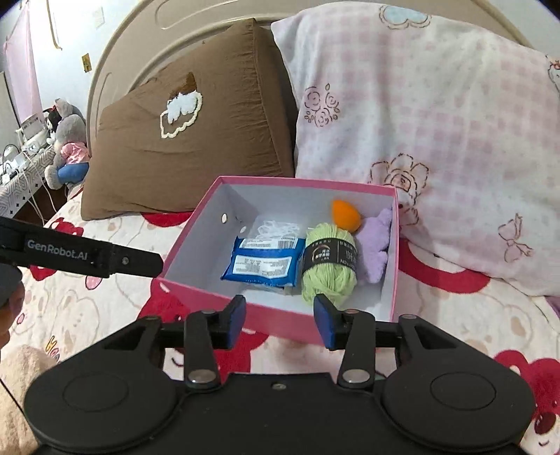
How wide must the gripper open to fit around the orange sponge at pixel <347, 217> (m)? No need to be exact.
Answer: Roughly 0.05 meters
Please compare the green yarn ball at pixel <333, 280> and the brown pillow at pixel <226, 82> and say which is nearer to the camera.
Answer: The green yarn ball
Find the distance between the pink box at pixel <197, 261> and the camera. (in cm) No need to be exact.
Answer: Roughly 38 centimeters
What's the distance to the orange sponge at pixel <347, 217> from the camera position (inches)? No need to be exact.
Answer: Roughly 14 inches
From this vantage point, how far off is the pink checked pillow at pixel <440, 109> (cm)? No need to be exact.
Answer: Roughly 28 centimeters
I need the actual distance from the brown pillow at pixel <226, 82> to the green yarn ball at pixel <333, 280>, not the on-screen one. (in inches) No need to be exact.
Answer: Roughly 15 inches
